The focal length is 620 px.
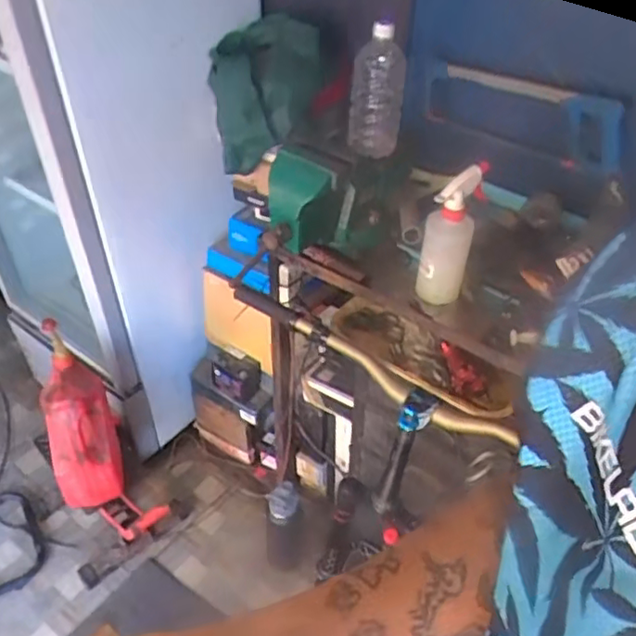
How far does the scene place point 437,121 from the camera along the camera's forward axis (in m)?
1.127

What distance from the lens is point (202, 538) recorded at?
5.429ft

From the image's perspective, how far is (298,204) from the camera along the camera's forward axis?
0.980 m

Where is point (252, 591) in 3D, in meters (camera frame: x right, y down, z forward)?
(-0.174, 0.727, 1.655)

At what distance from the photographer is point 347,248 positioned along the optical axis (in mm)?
1130

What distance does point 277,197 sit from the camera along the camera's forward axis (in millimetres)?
1010

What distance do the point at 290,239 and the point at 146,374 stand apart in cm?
83.2

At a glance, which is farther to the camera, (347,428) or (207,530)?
(207,530)

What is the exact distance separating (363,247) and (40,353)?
1.193 meters

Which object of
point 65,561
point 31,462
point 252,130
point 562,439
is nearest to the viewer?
point 562,439

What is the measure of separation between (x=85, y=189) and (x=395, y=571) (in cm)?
98.6

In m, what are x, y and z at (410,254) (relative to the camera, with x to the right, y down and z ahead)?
(0.161, -0.111, 1.083)

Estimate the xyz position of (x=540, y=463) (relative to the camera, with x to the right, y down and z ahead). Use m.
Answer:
(0.132, 0.086, 0.369)

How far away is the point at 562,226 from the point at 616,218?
0.097m

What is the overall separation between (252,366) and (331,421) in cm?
27.1

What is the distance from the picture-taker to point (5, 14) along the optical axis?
0.991m

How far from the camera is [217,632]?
0.368 meters

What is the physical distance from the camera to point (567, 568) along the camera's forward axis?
0.319 metres

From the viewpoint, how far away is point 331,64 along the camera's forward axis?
1267mm

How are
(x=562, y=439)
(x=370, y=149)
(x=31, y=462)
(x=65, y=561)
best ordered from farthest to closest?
1. (x=31, y=462)
2. (x=65, y=561)
3. (x=370, y=149)
4. (x=562, y=439)

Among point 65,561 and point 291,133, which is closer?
point 291,133

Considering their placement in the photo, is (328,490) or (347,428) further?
(328,490)

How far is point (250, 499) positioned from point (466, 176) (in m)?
1.153
